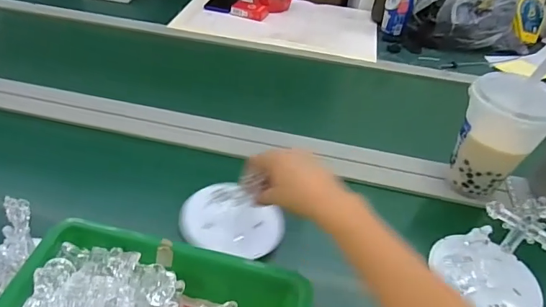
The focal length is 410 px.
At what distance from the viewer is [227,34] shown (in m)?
1.014

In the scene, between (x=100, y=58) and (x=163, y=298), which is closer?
(x=163, y=298)

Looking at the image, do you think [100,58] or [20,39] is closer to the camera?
[20,39]

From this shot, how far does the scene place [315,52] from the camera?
992 mm

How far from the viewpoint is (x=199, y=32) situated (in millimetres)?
1011

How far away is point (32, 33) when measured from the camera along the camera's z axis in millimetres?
1316

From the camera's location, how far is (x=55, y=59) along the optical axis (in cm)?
140.1

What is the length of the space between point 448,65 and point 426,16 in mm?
158

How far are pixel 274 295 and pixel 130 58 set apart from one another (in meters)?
1.231

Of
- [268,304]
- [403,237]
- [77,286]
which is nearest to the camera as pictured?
[77,286]

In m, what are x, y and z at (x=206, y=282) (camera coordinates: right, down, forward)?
(-0.073, 0.139, 0.439)

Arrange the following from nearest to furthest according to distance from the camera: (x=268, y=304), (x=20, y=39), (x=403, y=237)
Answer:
1. (x=268, y=304)
2. (x=403, y=237)
3. (x=20, y=39)

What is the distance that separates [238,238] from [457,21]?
79.4cm

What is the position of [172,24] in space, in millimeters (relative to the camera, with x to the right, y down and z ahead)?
(-254, -322, 1021)

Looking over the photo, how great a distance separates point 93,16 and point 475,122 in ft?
3.088

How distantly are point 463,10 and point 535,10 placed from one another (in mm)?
253

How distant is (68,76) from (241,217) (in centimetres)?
119.4

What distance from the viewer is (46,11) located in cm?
106.5

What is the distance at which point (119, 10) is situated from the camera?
1091mm

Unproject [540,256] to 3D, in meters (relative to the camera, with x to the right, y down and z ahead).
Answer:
(0.599, 0.234, 0.978)

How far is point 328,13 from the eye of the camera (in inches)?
48.05

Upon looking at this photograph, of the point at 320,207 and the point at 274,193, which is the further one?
the point at 274,193

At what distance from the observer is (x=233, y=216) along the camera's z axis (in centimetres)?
52.8
